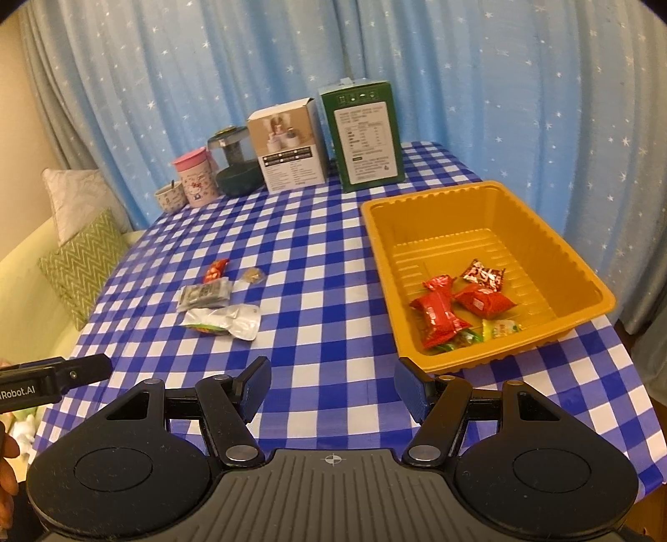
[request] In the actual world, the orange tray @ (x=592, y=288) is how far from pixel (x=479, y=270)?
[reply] 139 mm
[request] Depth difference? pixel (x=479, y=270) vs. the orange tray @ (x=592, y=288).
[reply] 112 mm
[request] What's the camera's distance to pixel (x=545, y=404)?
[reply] 66 mm
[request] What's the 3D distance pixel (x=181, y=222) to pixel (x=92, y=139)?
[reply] 964 mm
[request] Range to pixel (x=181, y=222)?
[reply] 699 mm
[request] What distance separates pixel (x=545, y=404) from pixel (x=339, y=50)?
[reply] 880 mm
